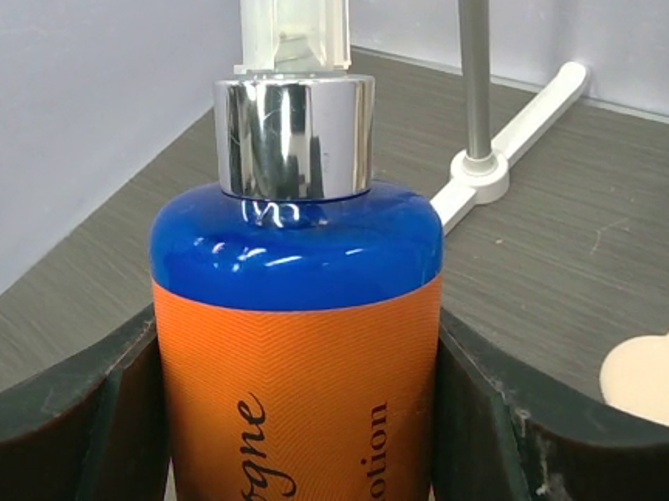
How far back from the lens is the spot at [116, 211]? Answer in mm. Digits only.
757
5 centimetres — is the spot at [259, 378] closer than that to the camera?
No
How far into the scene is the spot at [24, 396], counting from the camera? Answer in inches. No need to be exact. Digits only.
3
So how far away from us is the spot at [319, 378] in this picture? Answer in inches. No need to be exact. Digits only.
4
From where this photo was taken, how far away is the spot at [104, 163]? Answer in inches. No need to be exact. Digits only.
32
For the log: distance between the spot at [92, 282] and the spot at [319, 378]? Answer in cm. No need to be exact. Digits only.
65
